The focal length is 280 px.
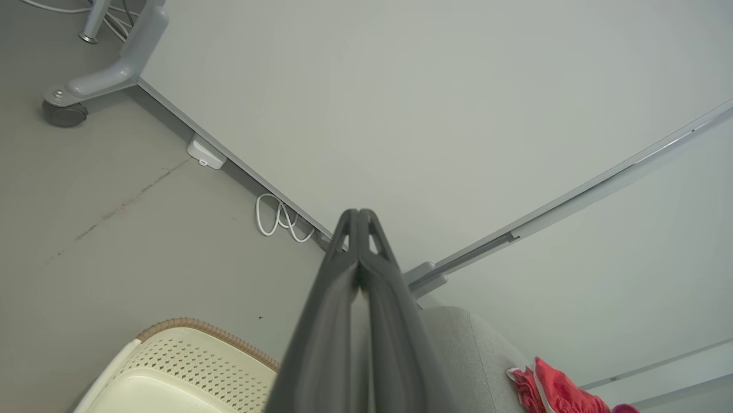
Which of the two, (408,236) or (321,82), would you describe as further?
(408,236)

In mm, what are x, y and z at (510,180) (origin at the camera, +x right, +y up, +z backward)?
(380, 45, -743)

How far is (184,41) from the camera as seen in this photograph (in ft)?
1.941

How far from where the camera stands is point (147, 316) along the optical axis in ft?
1.510

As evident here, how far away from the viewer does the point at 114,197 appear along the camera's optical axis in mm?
524

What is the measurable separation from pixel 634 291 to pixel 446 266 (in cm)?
67.1

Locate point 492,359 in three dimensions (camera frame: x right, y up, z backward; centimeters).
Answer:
(25.7, -33.3, -56.8)

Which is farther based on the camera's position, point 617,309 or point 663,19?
point 617,309

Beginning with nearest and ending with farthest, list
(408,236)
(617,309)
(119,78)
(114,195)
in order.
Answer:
(114,195), (119,78), (408,236), (617,309)

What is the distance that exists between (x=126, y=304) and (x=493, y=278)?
0.975 m

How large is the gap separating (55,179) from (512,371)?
92.0 cm

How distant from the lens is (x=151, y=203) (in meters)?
0.573

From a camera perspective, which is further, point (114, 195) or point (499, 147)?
point (499, 147)

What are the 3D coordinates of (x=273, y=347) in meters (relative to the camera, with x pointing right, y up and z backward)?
(-0.202, -0.325, -0.600)

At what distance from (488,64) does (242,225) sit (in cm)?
69.4

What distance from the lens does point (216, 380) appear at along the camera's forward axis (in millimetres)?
434

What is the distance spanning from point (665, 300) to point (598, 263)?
37.2 centimetres

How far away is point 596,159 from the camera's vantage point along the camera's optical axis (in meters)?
0.698

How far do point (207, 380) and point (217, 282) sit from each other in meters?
0.200

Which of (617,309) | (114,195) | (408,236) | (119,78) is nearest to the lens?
(114,195)

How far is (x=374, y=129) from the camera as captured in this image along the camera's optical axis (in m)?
0.683

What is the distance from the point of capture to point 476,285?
3.189 feet

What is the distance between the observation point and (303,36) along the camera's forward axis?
579 millimetres
